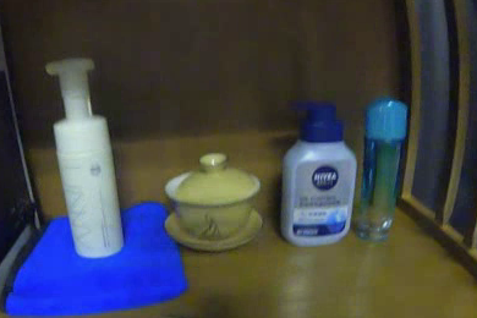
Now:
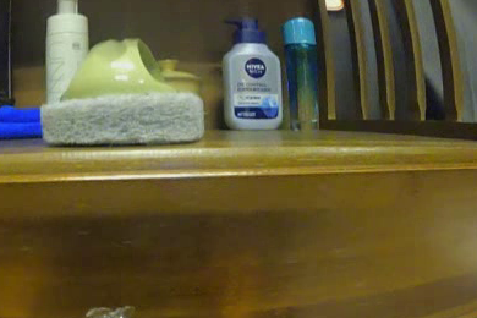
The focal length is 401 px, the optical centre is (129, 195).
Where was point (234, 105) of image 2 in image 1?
[293, 223]
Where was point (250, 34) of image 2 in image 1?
[322, 131]
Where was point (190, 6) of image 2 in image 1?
[242, 57]
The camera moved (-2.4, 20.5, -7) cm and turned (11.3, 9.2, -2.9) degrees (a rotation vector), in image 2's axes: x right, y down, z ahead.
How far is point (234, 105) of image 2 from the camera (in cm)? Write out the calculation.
Same point in image 1: (293, 223)
Lens distortion: too large to triangulate
Estimated depth ≈ 40.2 cm
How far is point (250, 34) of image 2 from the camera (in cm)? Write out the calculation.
Same point in image 1: (322, 131)
Lens distortion: too large to triangulate
Estimated depth ≈ 38.4 cm
